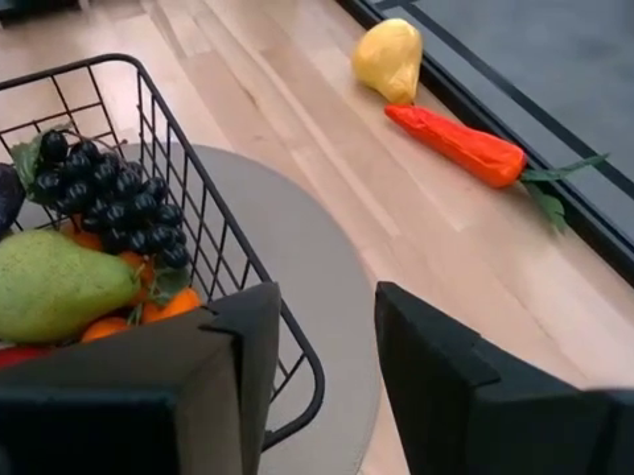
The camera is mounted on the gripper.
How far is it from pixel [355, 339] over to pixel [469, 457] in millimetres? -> roughly 287 millimeters
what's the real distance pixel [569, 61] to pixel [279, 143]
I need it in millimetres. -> Roughly 2455 millimeters in a straight line.
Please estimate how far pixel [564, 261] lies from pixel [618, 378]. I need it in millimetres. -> They're about 105 millimeters apart.
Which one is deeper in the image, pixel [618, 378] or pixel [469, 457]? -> It would be pixel [618, 378].
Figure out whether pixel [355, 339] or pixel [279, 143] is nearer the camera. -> Pixel [355, 339] is nearer the lens.
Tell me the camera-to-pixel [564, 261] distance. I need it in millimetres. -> 415 millimeters from the camera.
